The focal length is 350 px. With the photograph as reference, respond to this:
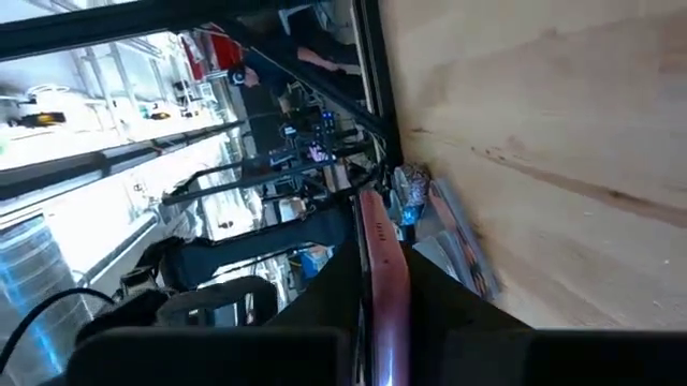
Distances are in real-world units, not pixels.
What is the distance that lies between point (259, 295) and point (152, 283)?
1.139 feet

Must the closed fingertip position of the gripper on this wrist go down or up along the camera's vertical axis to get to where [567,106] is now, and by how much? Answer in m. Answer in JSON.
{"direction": "up", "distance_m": 0.077}

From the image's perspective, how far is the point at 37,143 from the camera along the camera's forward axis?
9.735ft

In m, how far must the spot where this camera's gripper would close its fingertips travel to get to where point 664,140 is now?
0.17

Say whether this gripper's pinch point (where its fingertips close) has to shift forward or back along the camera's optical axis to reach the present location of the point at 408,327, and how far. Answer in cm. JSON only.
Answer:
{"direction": "back", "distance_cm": 3.5}

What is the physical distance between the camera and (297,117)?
259.5 centimetres

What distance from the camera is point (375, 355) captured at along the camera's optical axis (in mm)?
72

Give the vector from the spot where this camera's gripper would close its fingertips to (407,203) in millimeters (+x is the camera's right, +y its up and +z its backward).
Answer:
(80, 8, -398)

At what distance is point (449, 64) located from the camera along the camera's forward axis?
362 millimetres

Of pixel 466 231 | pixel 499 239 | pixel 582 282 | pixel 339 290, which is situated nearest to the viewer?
pixel 339 290

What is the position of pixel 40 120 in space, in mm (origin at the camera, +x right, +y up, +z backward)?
(-2686, 663, -3022)

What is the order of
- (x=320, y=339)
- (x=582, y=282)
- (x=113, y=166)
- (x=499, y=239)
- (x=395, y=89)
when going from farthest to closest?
1. (x=113, y=166)
2. (x=395, y=89)
3. (x=499, y=239)
4. (x=582, y=282)
5. (x=320, y=339)

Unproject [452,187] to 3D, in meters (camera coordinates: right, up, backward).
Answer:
(0.131, 0.011, -0.428)

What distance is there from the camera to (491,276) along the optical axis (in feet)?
1.24

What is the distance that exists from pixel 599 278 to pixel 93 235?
3822 mm

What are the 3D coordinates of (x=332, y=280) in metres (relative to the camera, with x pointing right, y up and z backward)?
(-0.003, -0.019, -0.077)

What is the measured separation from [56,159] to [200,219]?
2.57 meters

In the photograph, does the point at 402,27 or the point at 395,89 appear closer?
the point at 402,27

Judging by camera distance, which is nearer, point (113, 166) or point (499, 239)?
point (499, 239)

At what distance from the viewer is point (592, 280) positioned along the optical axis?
23.6 cm

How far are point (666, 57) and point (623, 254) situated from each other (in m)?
0.11

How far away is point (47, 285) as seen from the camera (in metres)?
2.35

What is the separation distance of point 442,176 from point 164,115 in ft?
15.22

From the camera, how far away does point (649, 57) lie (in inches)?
6.55

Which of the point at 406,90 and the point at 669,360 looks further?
the point at 406,90

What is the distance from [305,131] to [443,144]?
7.227 ft

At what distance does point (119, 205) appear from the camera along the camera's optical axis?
11.527ft
